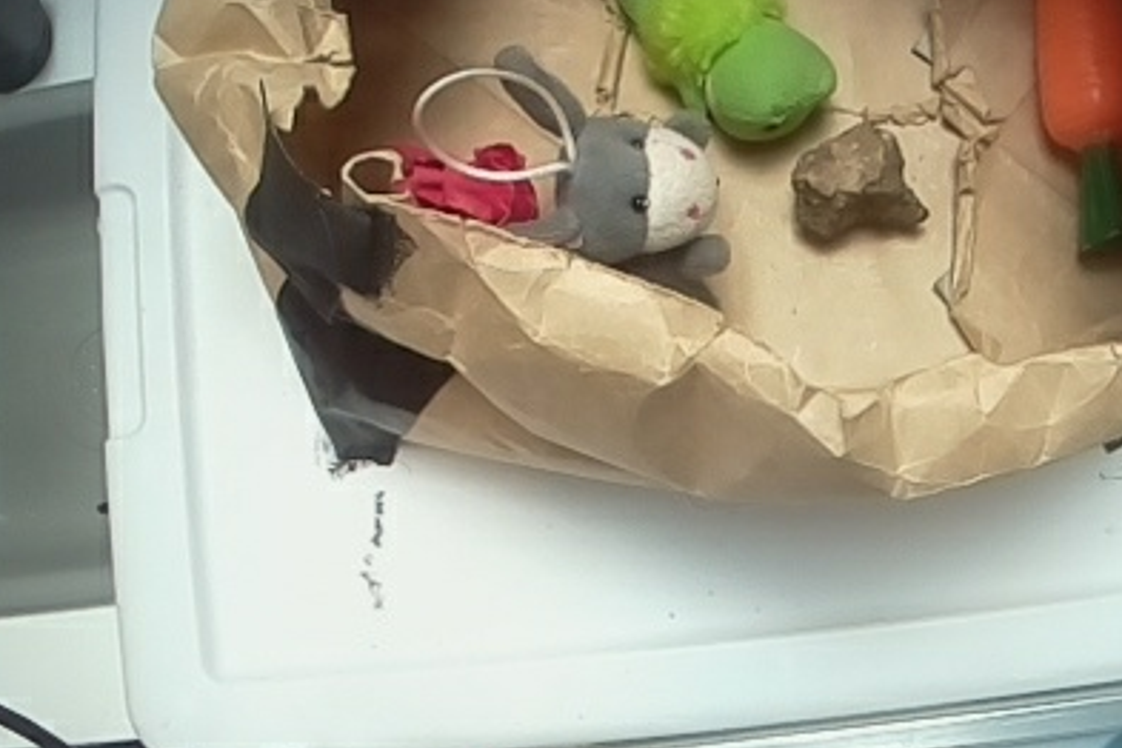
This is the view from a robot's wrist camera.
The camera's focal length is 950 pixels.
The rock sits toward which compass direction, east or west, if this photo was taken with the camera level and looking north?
East.
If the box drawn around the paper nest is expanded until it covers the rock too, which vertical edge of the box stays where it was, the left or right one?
Left.
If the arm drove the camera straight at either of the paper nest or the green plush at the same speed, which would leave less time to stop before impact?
The paper nest.
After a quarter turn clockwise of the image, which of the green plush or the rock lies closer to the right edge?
The green plush.
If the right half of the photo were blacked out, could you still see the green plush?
No.
